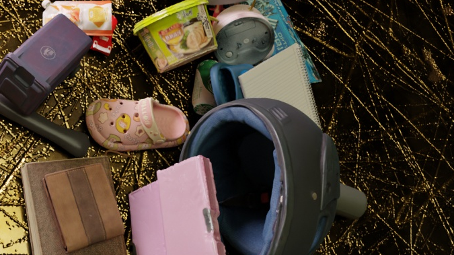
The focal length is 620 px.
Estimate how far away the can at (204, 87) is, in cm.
115.5
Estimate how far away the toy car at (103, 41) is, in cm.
111.5
